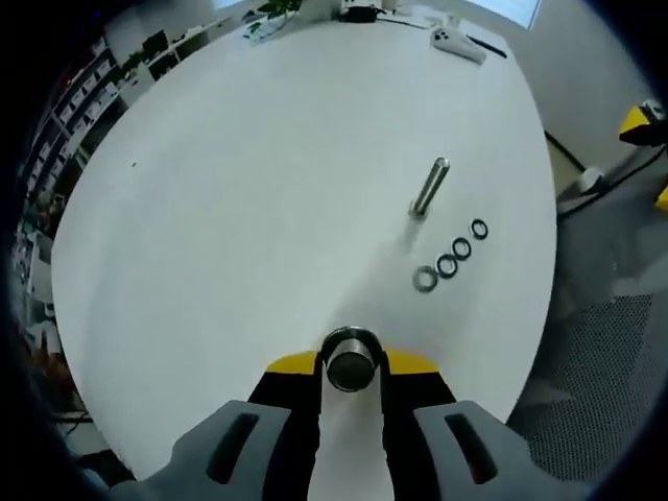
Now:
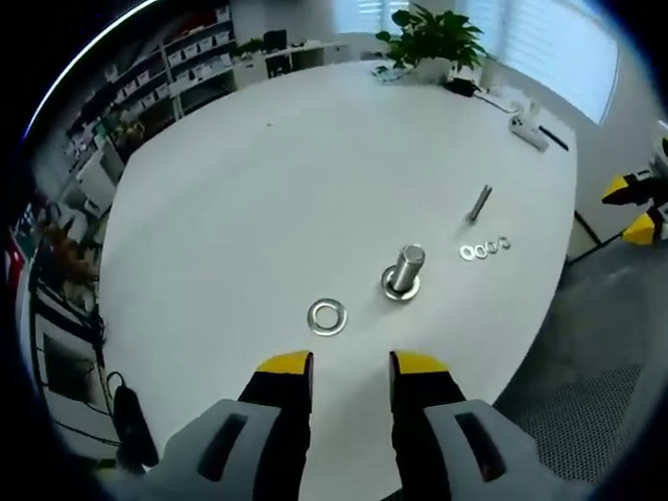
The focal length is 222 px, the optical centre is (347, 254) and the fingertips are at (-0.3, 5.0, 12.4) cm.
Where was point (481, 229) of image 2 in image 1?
[438, 219]
